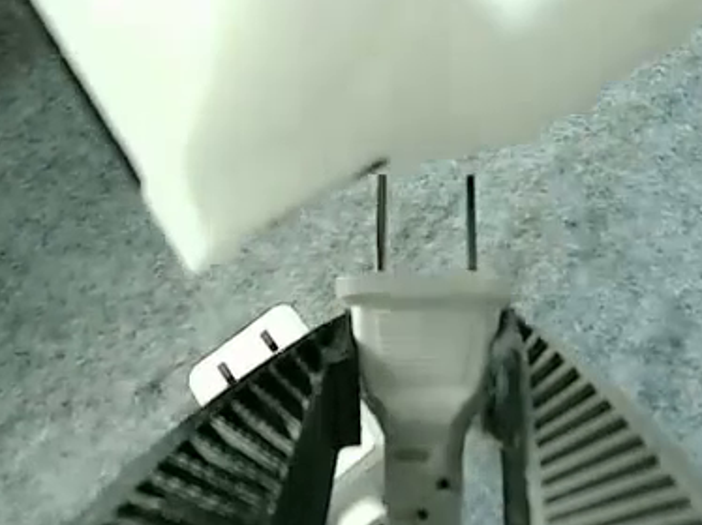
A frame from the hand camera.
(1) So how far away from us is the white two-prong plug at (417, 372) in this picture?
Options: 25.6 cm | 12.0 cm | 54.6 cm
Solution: 12.0 cm
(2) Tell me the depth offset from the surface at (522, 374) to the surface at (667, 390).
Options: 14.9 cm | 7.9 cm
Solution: 7.9 cm
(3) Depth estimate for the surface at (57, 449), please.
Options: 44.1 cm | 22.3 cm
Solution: 22.3 cm
